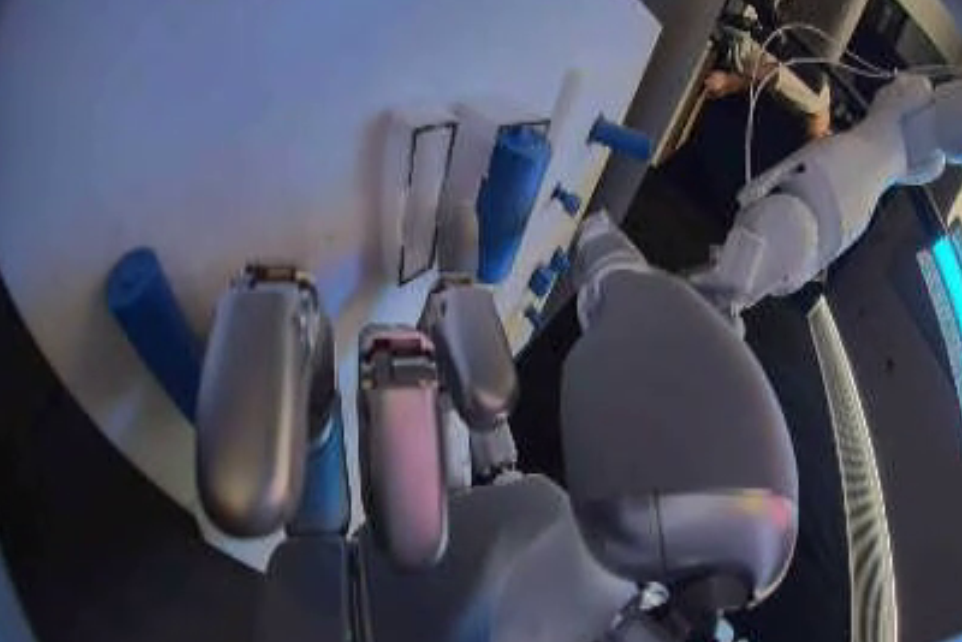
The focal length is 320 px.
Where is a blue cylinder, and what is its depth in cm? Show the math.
Pixel: (513, 198)
Endpoints: (478, 192), (531, 208)
Size in pixels = √((531 − 478)² + (208 − 192)²) = 55 px
Real size ≈ 2.2 cm
Depth = focal length × real size / size in pixels = 320 × 2.2 / 55 = 12.8 cm
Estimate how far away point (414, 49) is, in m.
0.082
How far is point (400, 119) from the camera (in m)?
0.092
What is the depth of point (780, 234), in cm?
25.5
